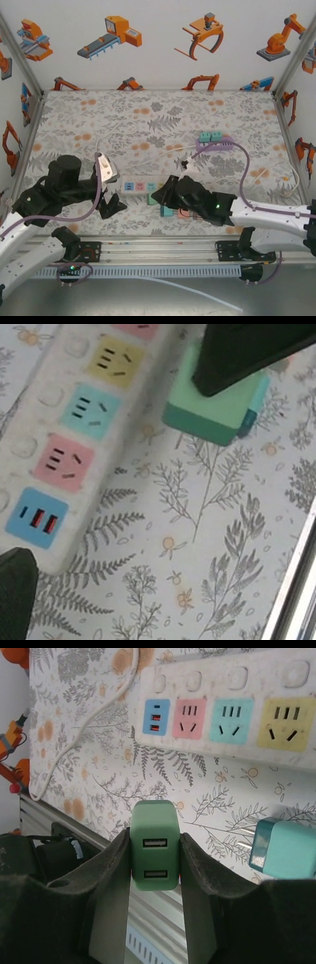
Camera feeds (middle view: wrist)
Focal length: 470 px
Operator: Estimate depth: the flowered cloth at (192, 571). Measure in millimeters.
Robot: It's roughly 345 mm from the lens.
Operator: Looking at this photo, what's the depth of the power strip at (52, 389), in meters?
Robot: Estimated at 0.344 m.
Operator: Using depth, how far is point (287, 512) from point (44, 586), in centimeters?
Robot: approx 18.9 cm
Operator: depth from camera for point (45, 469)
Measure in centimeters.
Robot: The camera is 33.2 cm from point (45, 469).
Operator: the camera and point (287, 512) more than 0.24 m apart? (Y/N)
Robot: Y.
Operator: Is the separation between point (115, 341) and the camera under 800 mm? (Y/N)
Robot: Y.
